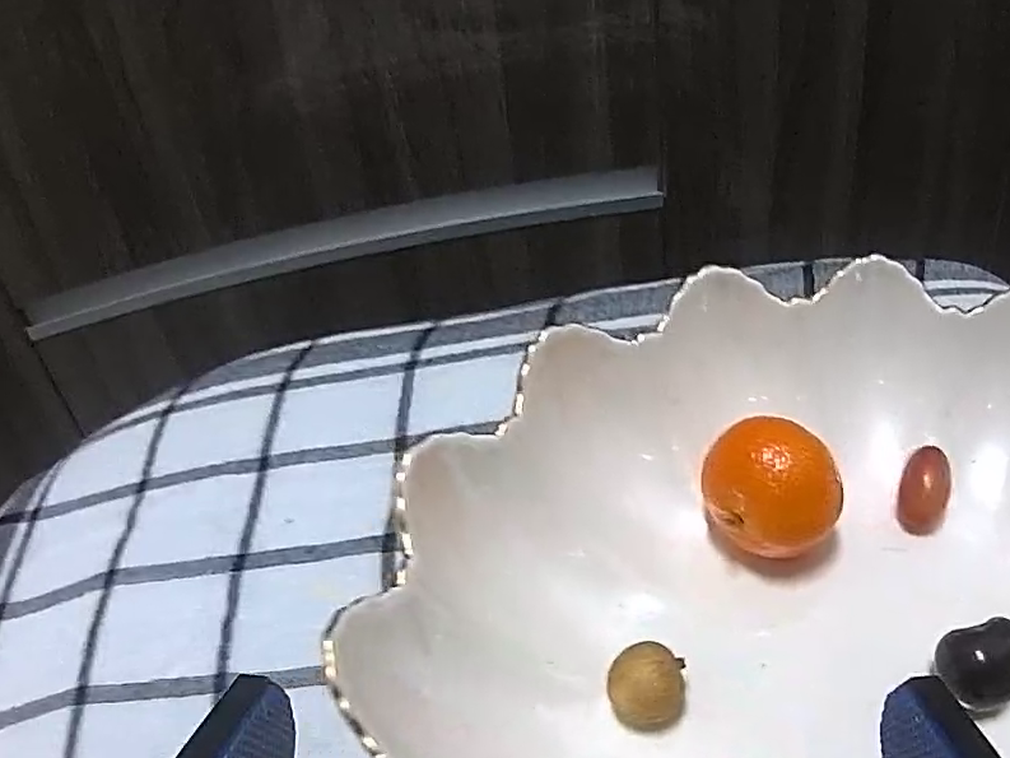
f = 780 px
quick one: does the checked cloth at (152, 517) move right or left to get to the white scalloped bowl at (865, 297)?
A) left
B) right
-> B)
To land on the checked cloth at (152, 517), should the white scalloped bowl at (865, 297) move up or down on screen?
A) up
B) down
-> B)
In comparison to the checked cloth at (152, 517), how is the dark cherry placed relative to the camera: farther or closer?
A) closer
B) farther
-> A)
